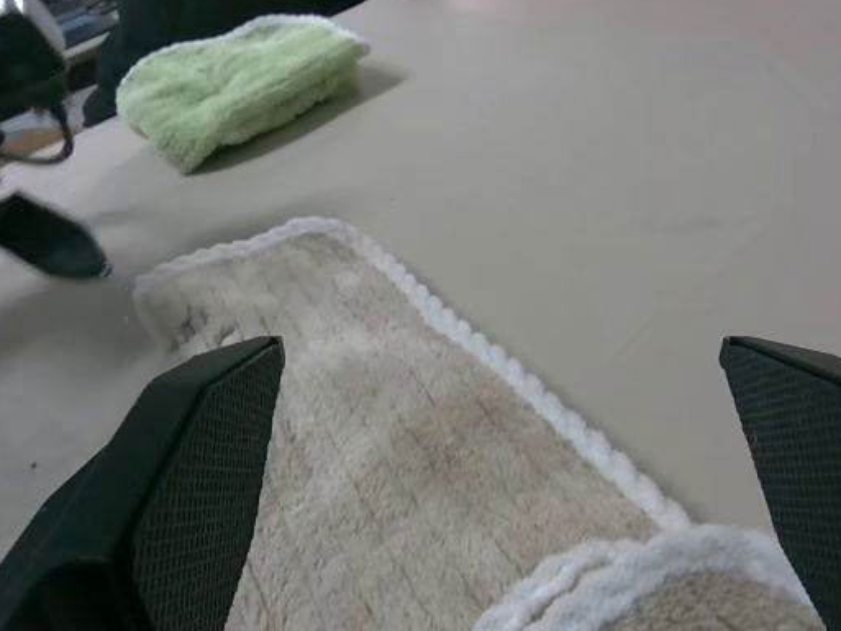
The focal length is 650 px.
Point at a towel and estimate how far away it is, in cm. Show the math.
Location: (197, 97)
Edge pixels: (136, 130), (338, 28)
Span in the image = sqrt((338 - 136)**2 + (130 - 28)**2) = 226 px
Actual span ~ 16.2 cm
Depth = focal length * actual span / span in the image = 650 * 16.2 / 226 = 46.6 cm
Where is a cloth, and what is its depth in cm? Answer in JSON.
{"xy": [454, 531], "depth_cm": 16.7}
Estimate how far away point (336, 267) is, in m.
0.283
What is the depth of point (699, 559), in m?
0.139
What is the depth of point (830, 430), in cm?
7.6
